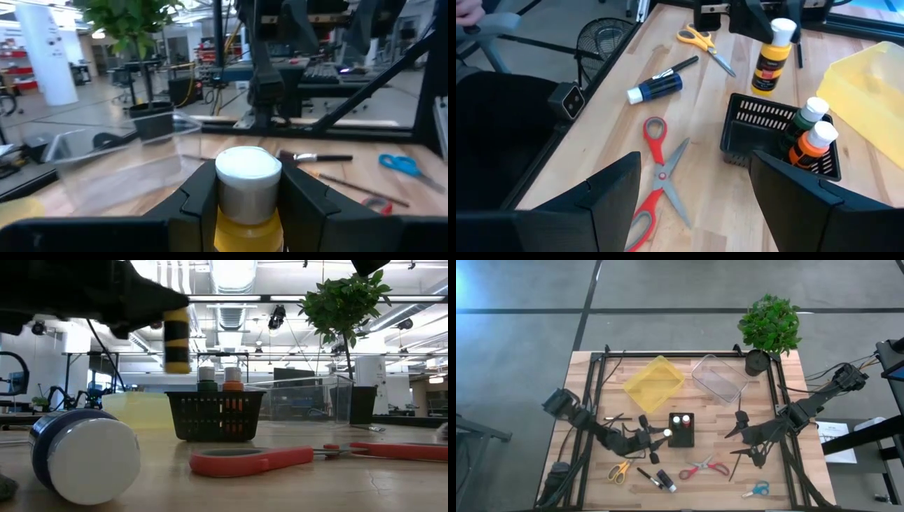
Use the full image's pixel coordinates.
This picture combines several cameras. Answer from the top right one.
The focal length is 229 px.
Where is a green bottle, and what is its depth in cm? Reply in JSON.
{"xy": [804, 117], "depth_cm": 29.9}
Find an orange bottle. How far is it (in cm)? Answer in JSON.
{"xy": [811, 142], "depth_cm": 27.6}
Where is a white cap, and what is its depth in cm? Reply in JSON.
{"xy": [783, 30], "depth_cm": 24.7}
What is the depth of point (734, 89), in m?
0.443
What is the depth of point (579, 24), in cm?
206.1
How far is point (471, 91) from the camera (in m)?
0.619
